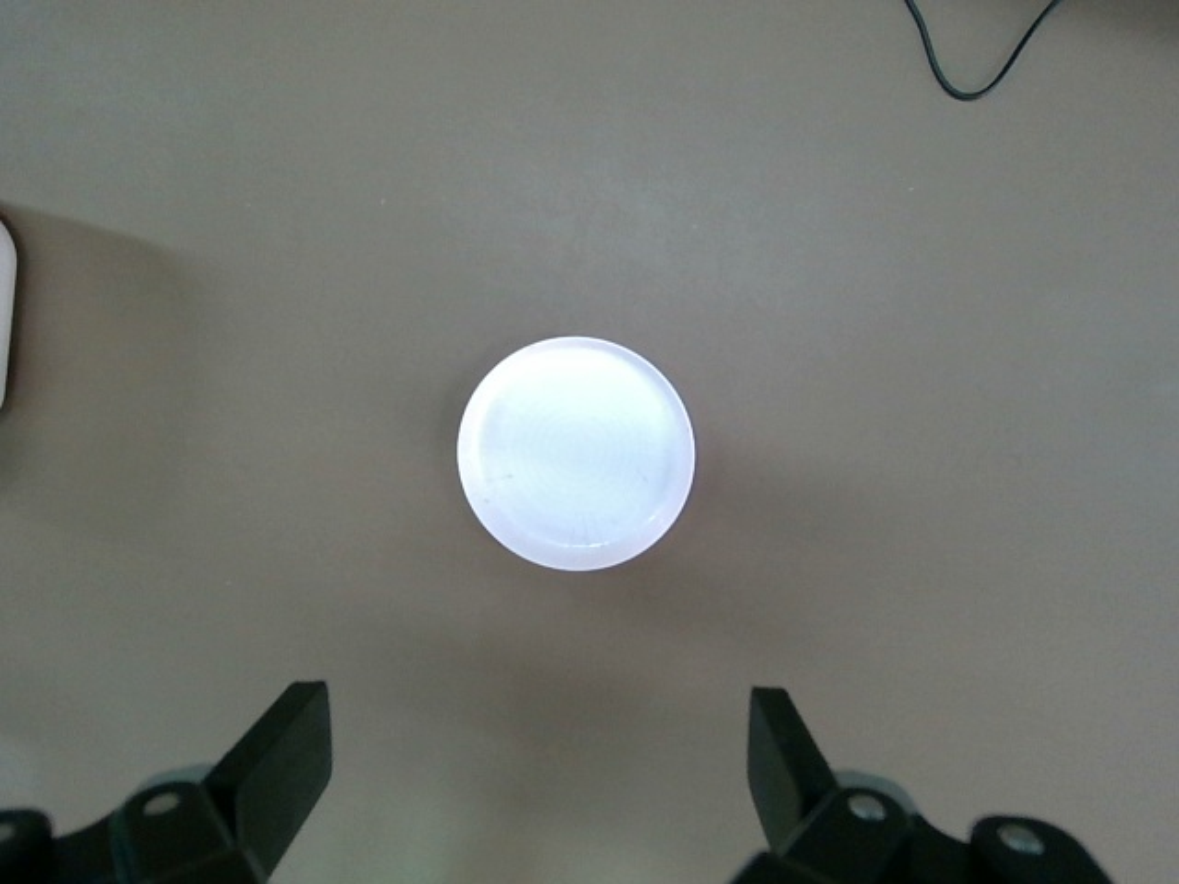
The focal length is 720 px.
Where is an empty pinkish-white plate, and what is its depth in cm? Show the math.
Location: (575, 455)
Edge pixels: (457, 453), (695, 453)
Span in the image = 695 − 457 = 238 px
True span ≈ 18.6 cm
Depth = focal length × true span ÷ span in the image = 720 × 18.6 ÷ 238 = 56.3 cm
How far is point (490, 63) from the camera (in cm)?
53.0
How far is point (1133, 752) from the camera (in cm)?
57.8
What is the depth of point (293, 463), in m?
0.592
